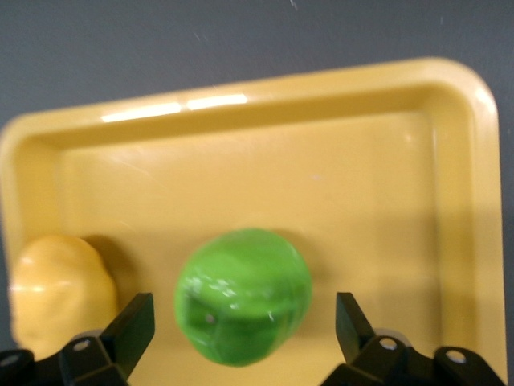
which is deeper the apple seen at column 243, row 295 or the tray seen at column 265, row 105 tray
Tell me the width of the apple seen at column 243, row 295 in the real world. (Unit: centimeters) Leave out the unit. 7.6
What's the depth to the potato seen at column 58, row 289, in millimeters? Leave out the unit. 192
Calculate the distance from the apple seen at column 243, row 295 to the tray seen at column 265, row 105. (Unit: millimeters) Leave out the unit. 115
